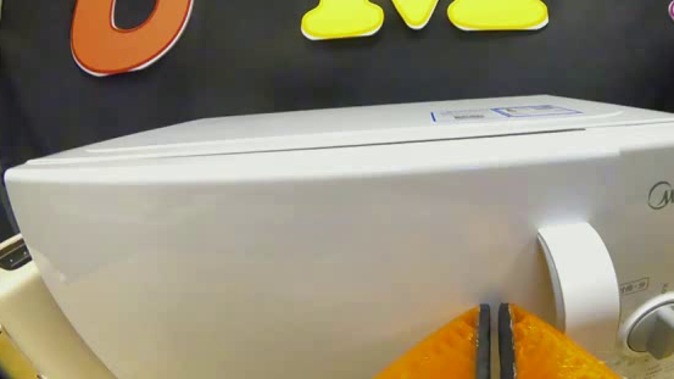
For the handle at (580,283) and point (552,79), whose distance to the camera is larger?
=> Of the pair the handle at (580,283) and point (552,79), the one farther out is point (552,79).
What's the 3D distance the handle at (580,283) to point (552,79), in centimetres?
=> Taking depth into account, the handle at (580,283) and point (552,79) are 45cm apart.
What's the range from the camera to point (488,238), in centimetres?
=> Seen from the camera, point (488,238) lies at a depth of 13cm.
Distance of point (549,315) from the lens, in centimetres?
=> Point (549,315) sits 13cm from the camera.
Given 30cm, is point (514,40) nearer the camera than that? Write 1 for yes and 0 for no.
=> 0
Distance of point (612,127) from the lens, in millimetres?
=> Point (612,127) lies at roughly 128mm from the camera.
